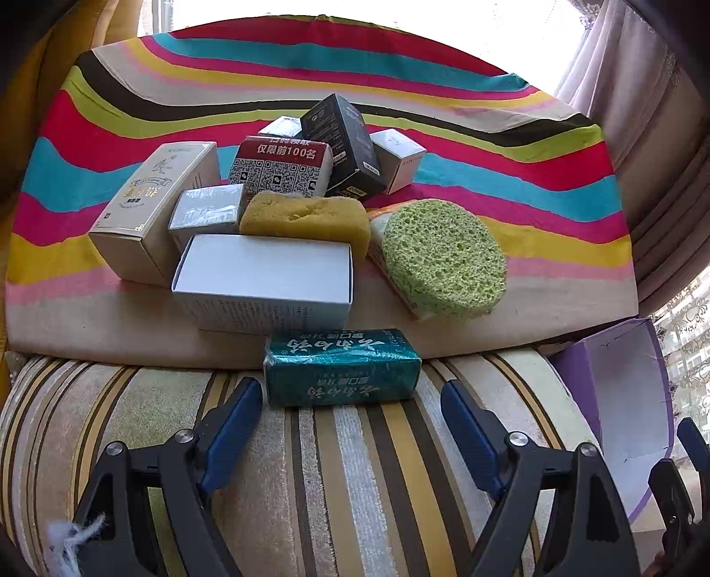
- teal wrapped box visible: Yes.
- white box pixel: x=266, y=275
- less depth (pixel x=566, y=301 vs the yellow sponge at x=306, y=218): The yellow sponge at x=306, y=218.
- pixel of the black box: x=346, y=138
